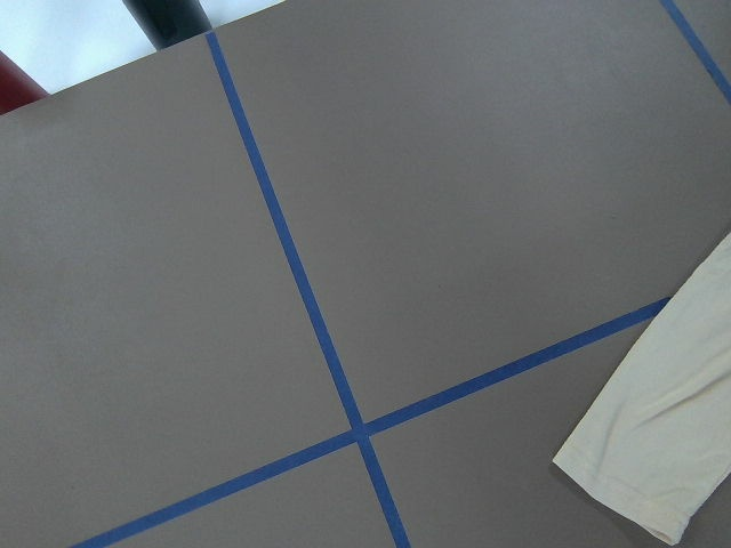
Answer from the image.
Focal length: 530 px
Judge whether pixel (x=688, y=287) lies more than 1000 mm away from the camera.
No
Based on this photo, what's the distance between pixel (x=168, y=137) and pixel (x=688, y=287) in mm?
464 mm
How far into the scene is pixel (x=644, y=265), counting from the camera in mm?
428 mm
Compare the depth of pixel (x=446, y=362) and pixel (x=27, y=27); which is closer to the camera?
Pixel (x=446, y=362)
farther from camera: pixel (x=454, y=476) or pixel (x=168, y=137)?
Pixel (x=168, y=137)
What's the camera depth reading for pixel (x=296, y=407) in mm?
422 mm
